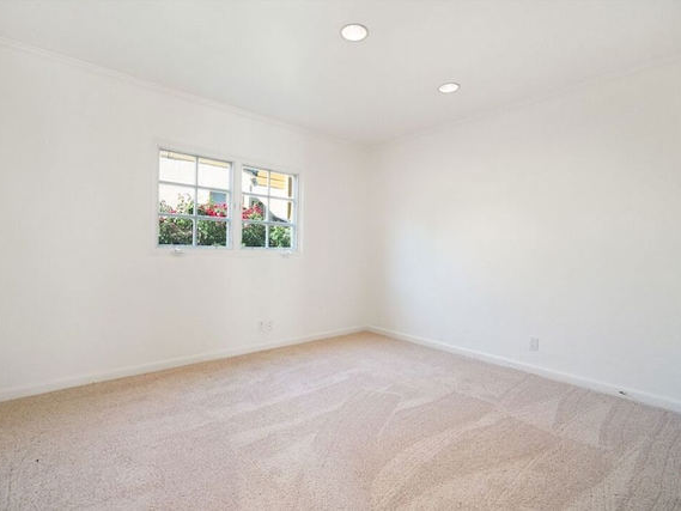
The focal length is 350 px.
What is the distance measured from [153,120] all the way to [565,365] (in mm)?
4287

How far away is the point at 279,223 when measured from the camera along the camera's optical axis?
4149 mm

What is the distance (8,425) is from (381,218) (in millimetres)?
3956

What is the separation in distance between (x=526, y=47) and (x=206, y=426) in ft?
11.1

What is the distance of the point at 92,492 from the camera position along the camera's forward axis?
65.8 inches

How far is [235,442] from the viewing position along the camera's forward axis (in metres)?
2.09

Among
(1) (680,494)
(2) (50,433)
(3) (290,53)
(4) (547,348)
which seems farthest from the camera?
(4) (547,348)

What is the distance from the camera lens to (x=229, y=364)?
3443 millimetres

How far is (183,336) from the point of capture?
134 inches

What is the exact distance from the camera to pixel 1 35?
2.55 metres

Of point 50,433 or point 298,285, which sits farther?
point 298,285

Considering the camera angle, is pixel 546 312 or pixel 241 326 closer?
pixel 546 312

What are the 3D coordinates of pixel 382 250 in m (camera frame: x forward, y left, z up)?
(4.75, -0.58, 0.07)

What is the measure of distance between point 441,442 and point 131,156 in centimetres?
329

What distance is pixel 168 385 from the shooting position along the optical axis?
291cm

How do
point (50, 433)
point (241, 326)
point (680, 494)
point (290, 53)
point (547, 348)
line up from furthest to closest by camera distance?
point (241, 326)
point (547, 348)
point (290, 53)
point (50, 433)
point (680, 494)

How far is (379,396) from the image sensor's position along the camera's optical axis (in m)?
2.72

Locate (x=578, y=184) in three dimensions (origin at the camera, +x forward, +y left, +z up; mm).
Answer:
(2926, -2075, 615)

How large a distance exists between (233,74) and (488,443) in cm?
334

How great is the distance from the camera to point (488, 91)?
122 inches

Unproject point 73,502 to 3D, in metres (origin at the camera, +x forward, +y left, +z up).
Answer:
(1.61, 1.19, -1.10)

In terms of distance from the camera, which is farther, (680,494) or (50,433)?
(50,433)

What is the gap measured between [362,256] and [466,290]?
1605 millimetres
